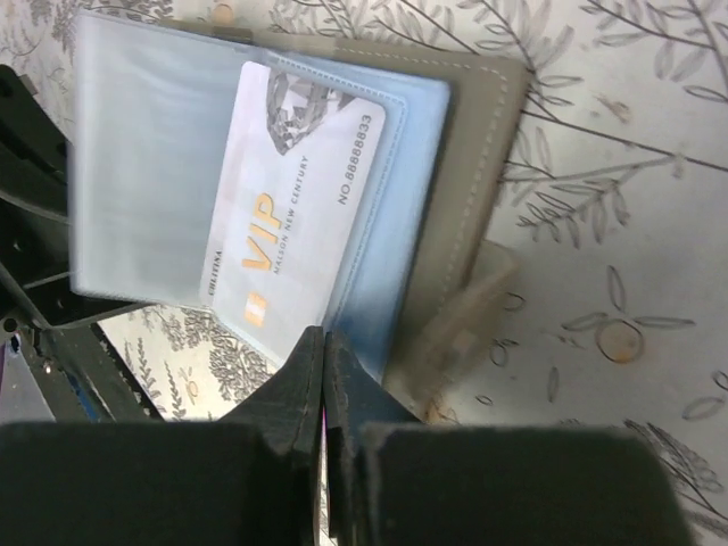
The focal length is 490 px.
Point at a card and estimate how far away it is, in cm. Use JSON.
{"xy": [304, 131], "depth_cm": 14.0}
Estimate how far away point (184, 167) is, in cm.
16.1
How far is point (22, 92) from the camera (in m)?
0.197
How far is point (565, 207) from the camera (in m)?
0.109
